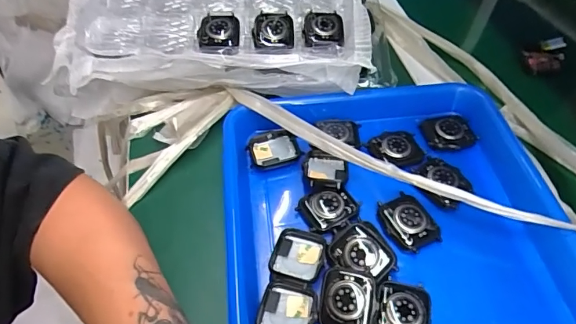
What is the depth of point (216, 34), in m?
0.40
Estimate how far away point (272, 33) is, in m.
0.41
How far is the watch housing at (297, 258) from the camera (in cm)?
32.2
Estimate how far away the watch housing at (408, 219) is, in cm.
33.8
